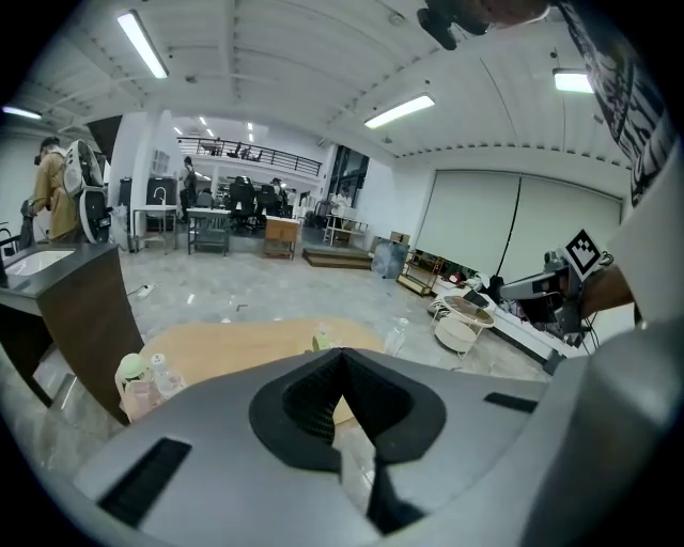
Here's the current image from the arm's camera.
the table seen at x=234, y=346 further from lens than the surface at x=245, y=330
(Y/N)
N
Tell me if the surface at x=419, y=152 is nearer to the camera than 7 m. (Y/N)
Y
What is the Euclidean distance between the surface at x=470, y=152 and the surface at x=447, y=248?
Around 1.9 m
